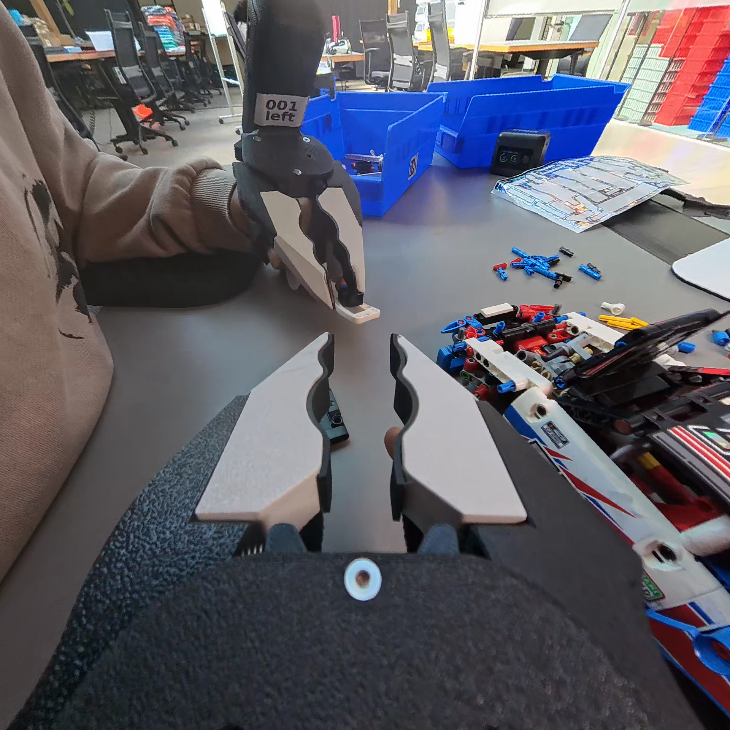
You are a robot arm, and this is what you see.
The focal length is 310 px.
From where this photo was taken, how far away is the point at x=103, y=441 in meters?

Approx. 0.20 m.

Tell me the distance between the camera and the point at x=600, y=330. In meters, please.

Approx. 0.20 m.

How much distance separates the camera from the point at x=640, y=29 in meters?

Approx. 3.58 m.

